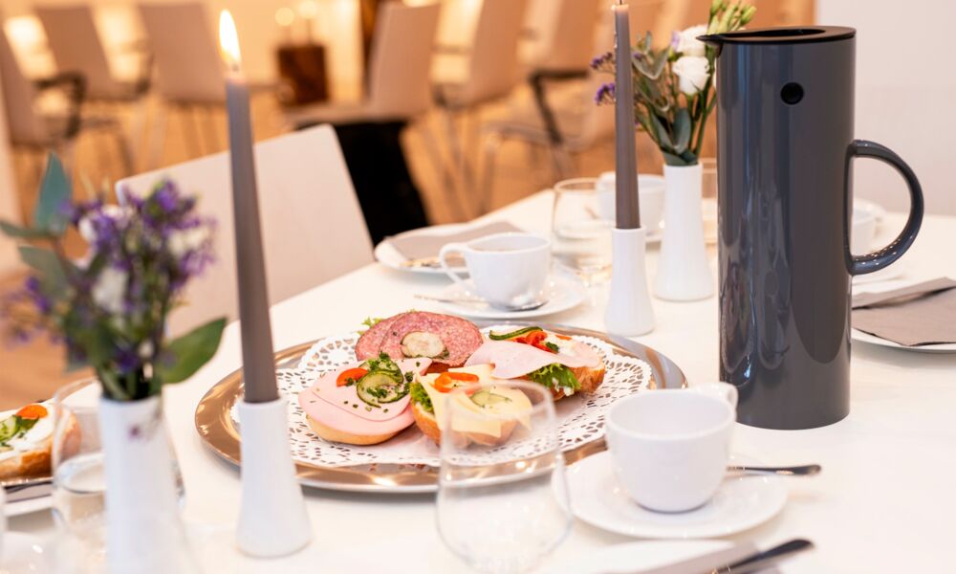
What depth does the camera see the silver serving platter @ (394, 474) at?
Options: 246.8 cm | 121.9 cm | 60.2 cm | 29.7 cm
121.9 cm
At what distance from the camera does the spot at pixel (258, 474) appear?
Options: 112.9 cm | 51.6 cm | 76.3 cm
112.9 cm
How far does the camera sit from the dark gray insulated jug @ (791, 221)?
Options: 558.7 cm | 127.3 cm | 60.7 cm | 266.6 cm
127.3 cm
